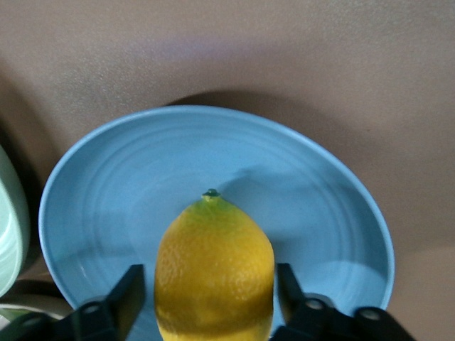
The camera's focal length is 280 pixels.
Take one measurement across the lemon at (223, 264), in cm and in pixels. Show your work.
Actual span ≈ 5.5 cm
Edges: (156, 264), (274, 264)
Span in the image = 274 − 156 = 118 px
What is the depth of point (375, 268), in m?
0.144
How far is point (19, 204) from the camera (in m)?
0.166
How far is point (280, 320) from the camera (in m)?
0.181
